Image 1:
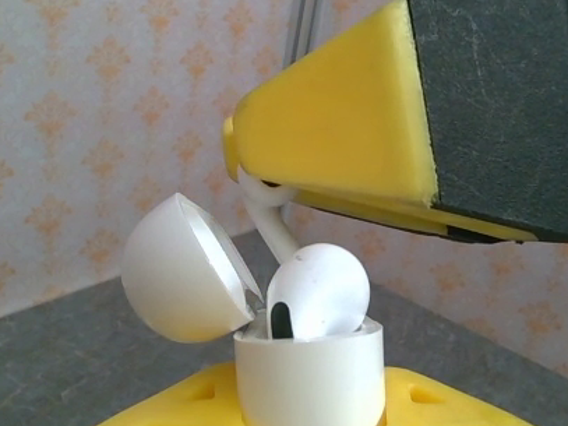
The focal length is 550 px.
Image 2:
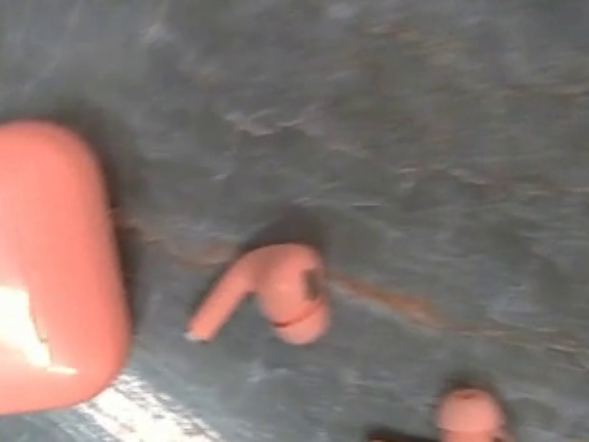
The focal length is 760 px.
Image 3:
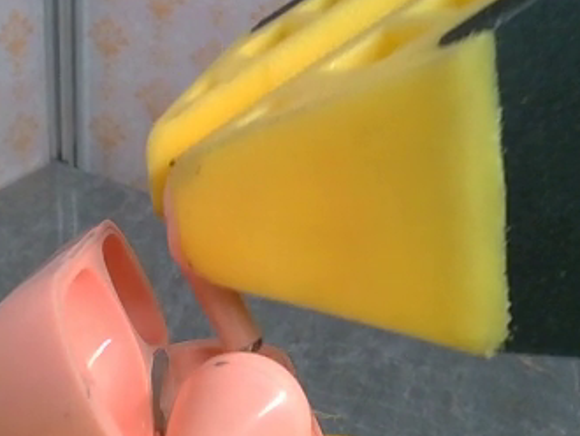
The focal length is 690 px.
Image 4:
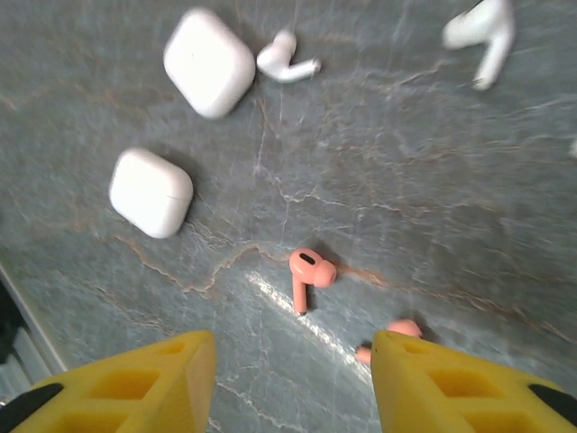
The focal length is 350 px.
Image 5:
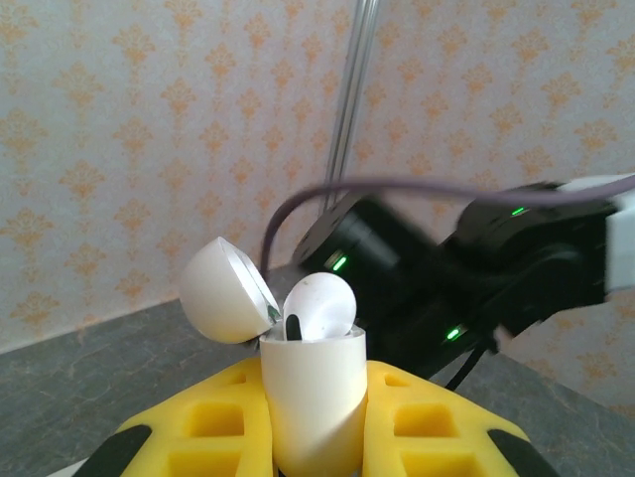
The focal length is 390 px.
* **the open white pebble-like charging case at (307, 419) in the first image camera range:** 0.076 meters
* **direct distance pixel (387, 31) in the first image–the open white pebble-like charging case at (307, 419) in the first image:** 0.060 meters
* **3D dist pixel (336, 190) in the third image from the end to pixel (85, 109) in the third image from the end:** 0.844 meters
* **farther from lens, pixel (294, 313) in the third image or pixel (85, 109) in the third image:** pixel (85, 109) in the third image
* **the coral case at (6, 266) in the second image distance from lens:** 0.144 meters
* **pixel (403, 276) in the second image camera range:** 0.171 meters
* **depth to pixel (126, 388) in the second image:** 0.171 meters
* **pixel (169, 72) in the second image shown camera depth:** 0.159 meters
